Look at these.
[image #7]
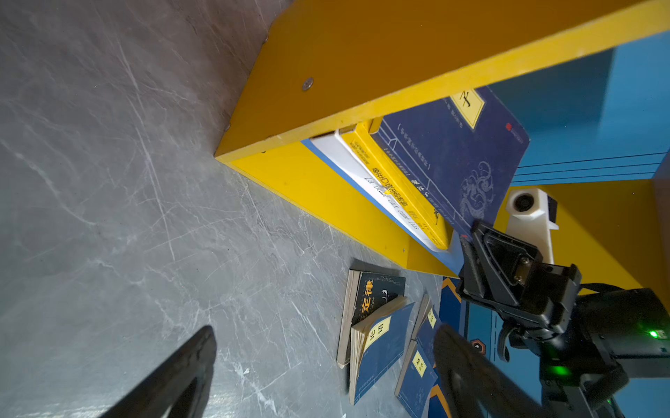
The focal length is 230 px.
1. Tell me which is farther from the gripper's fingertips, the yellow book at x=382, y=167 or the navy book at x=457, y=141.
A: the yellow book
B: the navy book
B: the navy book
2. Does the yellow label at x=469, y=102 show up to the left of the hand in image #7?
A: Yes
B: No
B: No
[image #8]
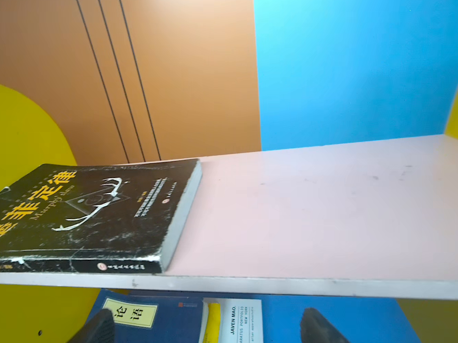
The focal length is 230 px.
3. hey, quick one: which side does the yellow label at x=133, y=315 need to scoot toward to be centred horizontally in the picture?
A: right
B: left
A: right
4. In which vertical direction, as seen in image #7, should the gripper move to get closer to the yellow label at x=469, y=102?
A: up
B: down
A: up
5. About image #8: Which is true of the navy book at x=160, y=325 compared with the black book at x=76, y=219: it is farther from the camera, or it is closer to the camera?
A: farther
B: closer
A: farther
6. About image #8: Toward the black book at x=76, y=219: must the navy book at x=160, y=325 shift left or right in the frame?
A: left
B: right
A: left
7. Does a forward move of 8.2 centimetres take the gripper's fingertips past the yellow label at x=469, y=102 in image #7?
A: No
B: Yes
A: No
